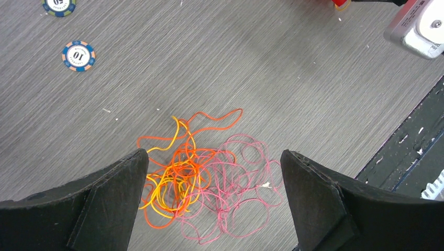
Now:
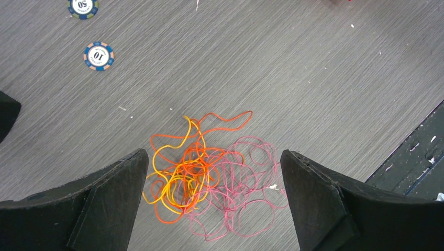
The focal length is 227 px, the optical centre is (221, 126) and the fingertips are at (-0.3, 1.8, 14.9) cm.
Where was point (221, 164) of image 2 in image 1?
[212, 165]
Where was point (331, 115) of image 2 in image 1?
[322, 110]
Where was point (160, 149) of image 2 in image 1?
[148, 152]
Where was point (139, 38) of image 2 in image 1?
[121, 36]
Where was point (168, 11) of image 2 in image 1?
[151, 7]
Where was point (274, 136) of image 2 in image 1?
[265, 134]
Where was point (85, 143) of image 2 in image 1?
[67, 148]
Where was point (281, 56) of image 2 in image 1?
[270, 52]
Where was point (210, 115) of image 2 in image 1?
[199, 114]
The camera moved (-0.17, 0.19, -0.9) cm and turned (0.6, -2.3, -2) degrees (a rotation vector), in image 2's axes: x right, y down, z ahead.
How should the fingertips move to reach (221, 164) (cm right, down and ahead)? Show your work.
Match in image 1: (212, 165)
Lens distortion: small
With the camera's turn undone = (212, 165) rotated by (-0.6, 2.3, 2) degrees = (220, 167)
Disparity in y = 167 - 164 = 3 px, too small to triangulate
Depth ≈ 32.9 cm
Right of the camera = (x - centre x) * depth / focal length = (221 - 221) * 32.9 / 227 = 0.0 cm
Down from the camera = (y - centre y) * depth / focal length = (164 - 126) * 32.9 / 227 = 5.5 cm
From the fingertips = (right, down, depth) - fingertips = (0.0, 5.5, 32.9) - (-0.3, 1.8, 14.9) = (0.3, 3.7, 18.0) cm
Between the fingers? no
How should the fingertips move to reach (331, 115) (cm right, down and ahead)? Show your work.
Match in image 1: (322, 110)
Lens distortion: small
With the camera's turn undone = (322, 110) rotated by (-0.6, 2.3, 2) degrees = (334, 116)
Disparity in x = 334 - 331 = 3 px, too small to triangulate
Depth ≈ 34.5 cm
Right of the camera = (x - centre x) * depth / focal length = (331 - 221) * 34.5 / 227 = 16.7 cm
Down from the camera = (y - centre y) * depth / focal length = (115 - 126) * 34.5 / 227 = -1.7 cm
From the fingertips = (right, down, depth) - fingertips = (16.7, -1.7, 34.5) - (-0.3, 1.8, 14.9) = (17.0, -3.5, 19.6) cm
Between the fingers? no
